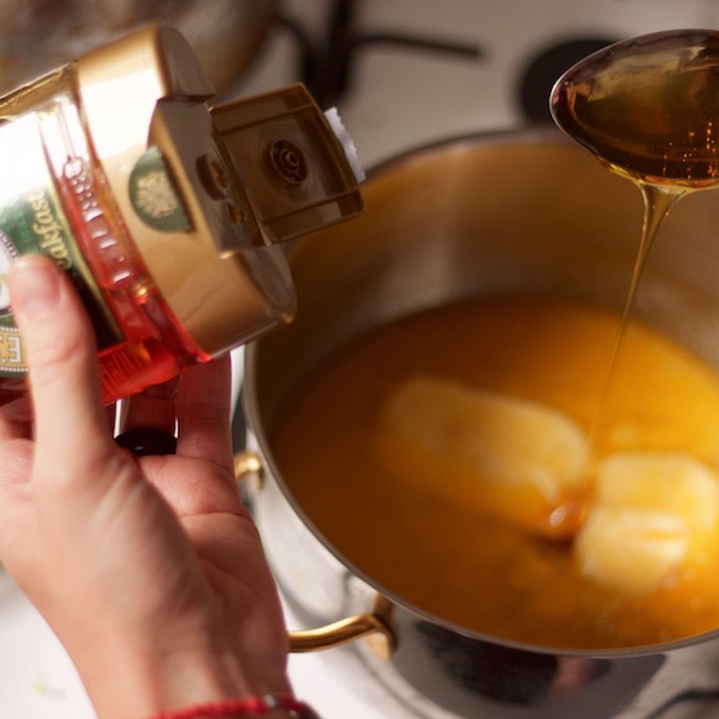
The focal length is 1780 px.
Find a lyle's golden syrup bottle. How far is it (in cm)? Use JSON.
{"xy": [113, 216], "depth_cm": 44.9}
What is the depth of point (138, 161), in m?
0.44
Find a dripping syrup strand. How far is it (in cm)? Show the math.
Position in the image: (648, 236)
Endpoints: (591, 455), (664, 185)
Size in pixels = sqrt((664 - 591)^2 + (455 - 185)^2) = 280 px
Physical size: about 8.8 cm
Depth = focal length * physical size / size in pixels = 1780 * 8.8 / 280 = 55.9 cm
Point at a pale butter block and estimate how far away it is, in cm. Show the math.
Position in the image: (484, 448)
Endpoints: (382, 413), (584, 480)
Size in pixels = sqrt((584 - 382)^2 + (480 - 413)^2) = 213 px
Physical size: about 7.7 cm
Depth = focal length * physical size / size in pixels = 1780 * 7.7 / 213 = 64.3 cm
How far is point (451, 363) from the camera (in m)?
0.68
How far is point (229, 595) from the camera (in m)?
0.48
